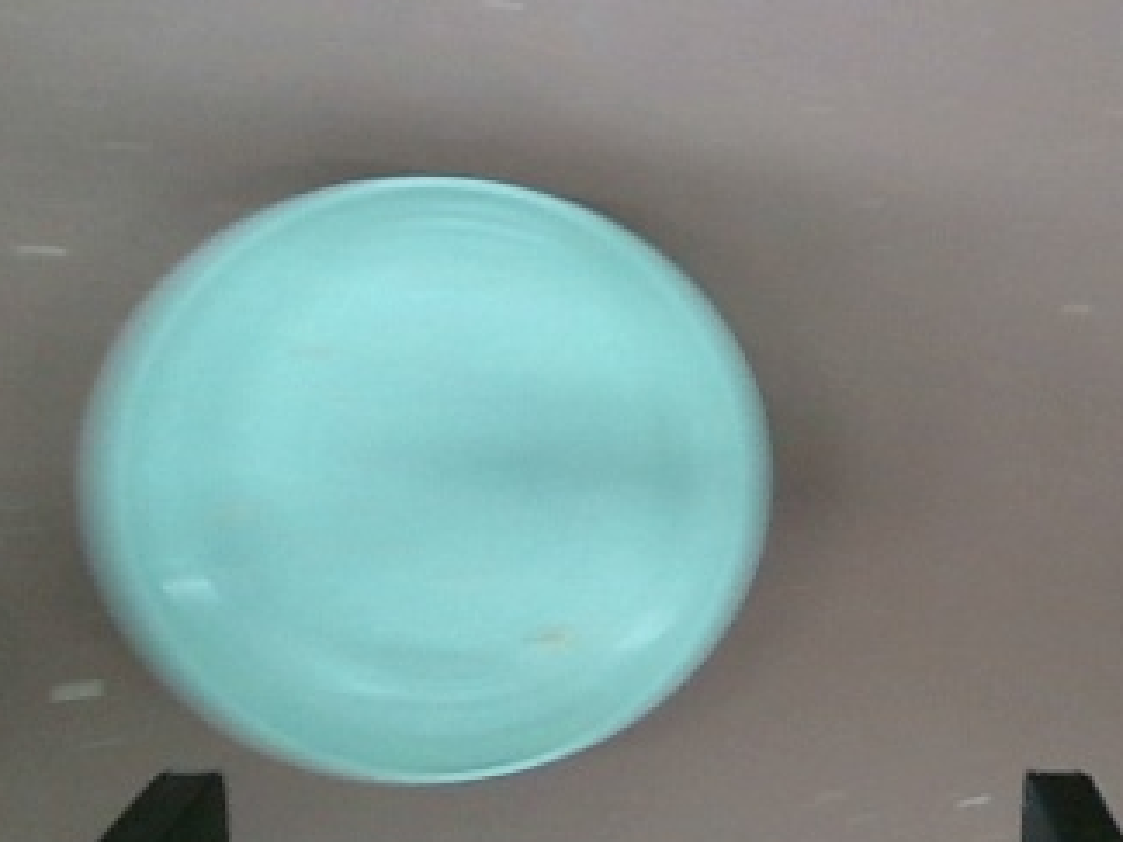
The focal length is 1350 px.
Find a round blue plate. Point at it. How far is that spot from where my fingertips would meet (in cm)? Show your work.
Where the fingertips would meet: pixel (630, 800), depth ≈ 16.4 cm
Round blue plate: pixel (431, 469), depth ≈ 43.2 cm
Ahead = object depth − fingertip depth = 43.2 − 16.4 = 26.8 cm
Right of the fingertips ≈ -8.1 cm
Down from the fingertips ≈ -0.5 cm
Total distance = √(ahead² + right² + down²) = √(26.8² + (-8.1)² + (-0.5)²) = 28.0 cm
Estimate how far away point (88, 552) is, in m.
0.43
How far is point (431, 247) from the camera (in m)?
0.41
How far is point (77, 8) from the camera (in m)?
0.39
